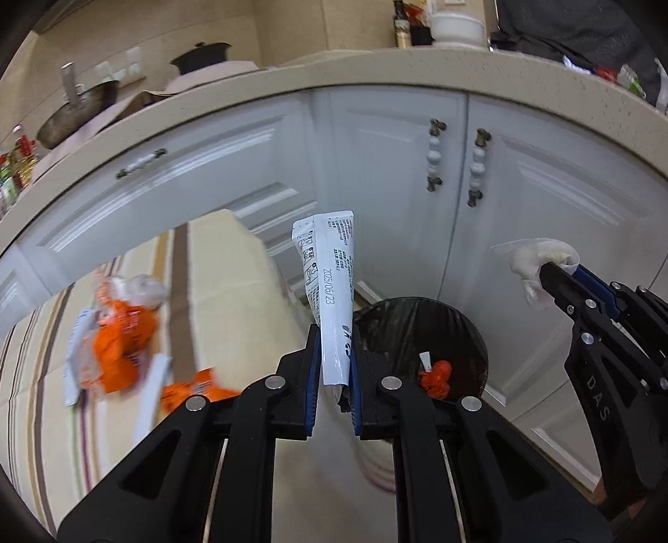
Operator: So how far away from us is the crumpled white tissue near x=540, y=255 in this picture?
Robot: 126 millimetres
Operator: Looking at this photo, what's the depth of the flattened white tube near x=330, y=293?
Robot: 115 millimetres
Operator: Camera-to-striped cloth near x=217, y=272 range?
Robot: 274 millimetres
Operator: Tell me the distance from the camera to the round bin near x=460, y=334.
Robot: 458 millimetres
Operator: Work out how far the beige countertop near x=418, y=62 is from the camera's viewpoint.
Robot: 266 millimetres
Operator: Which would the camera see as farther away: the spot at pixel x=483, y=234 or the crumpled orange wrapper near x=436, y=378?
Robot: The crumpled orange wrapper near x=436, y=378
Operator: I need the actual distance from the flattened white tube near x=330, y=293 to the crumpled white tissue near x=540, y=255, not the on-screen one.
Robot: 134 millimetres
